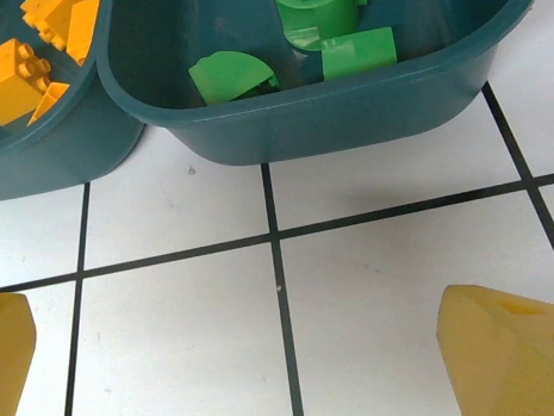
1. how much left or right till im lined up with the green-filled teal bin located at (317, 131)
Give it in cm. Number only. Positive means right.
3.3
